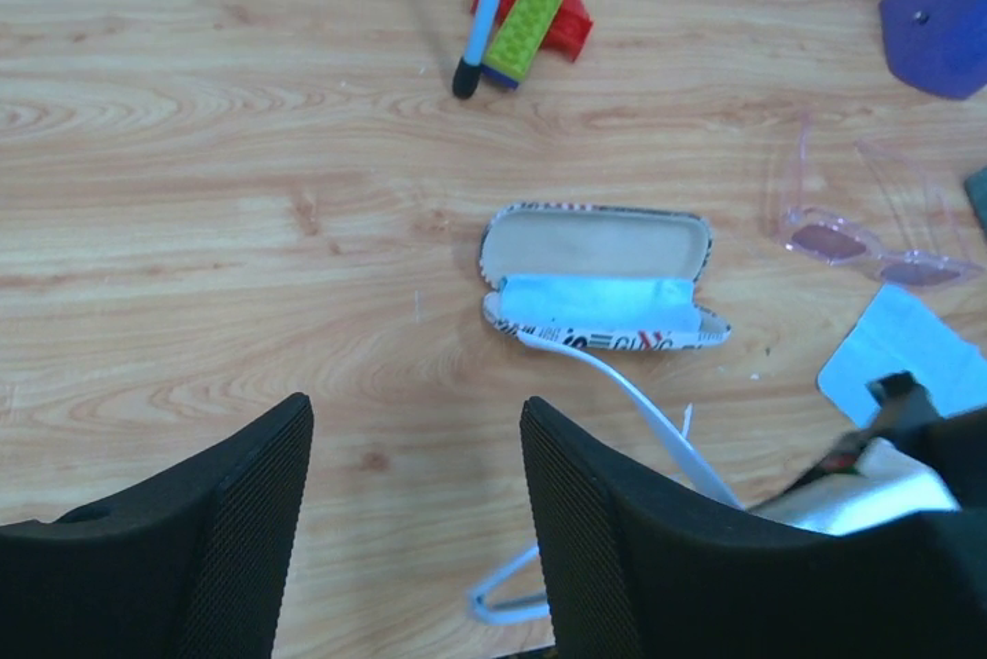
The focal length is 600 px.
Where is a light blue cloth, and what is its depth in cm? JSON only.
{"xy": [641, 304], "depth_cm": 40.5}
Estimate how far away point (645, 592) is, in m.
0.068
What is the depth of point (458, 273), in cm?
40.5
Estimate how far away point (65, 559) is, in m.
0.048
